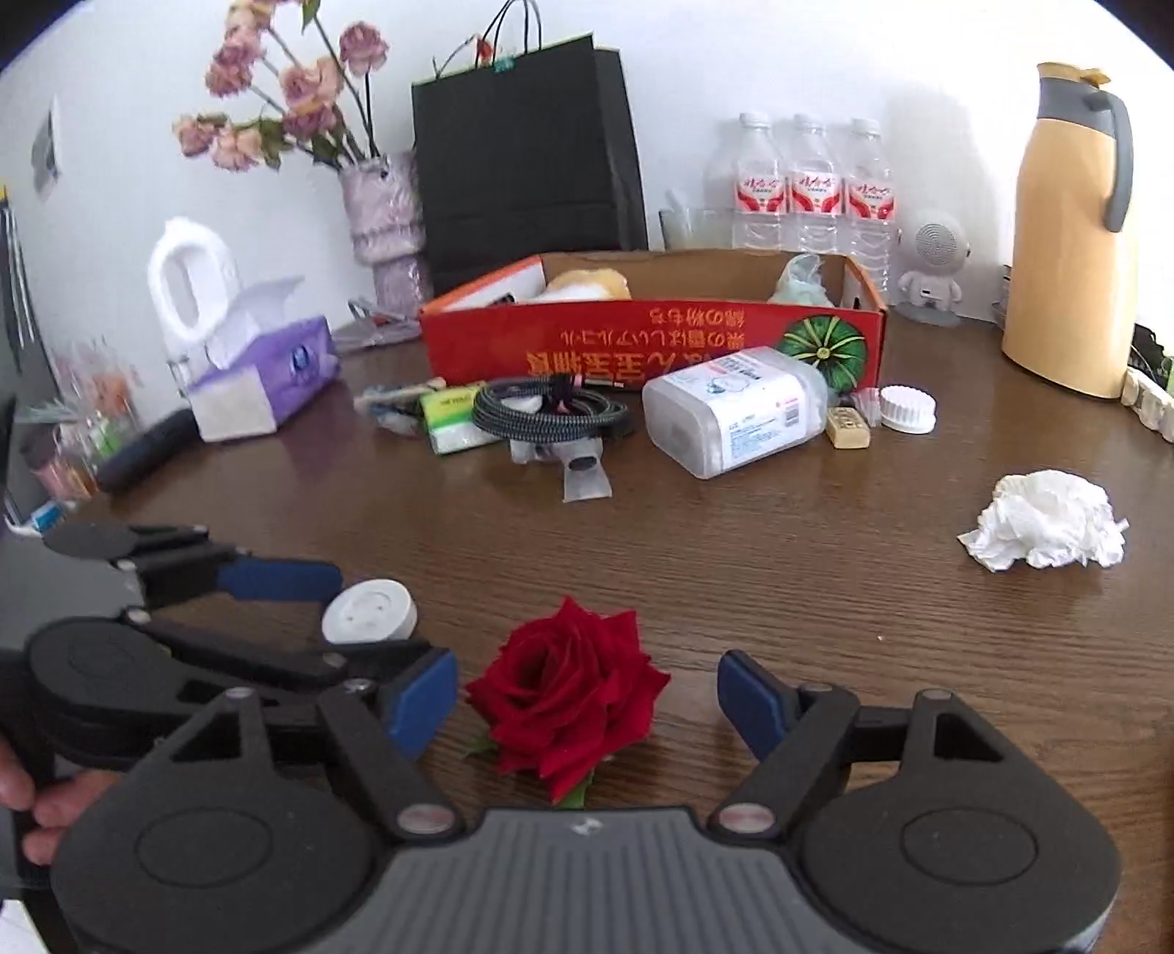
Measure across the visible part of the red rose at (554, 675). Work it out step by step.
Actual size ≈ 3.9 cm
Opposite edges: (518, 628), (613, 752)
Apparent size = sqrt((613 - 518)^2 + (752 - 628)^2) = 156 px
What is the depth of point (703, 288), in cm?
50.1
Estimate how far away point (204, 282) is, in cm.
45.7
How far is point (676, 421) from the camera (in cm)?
27.1
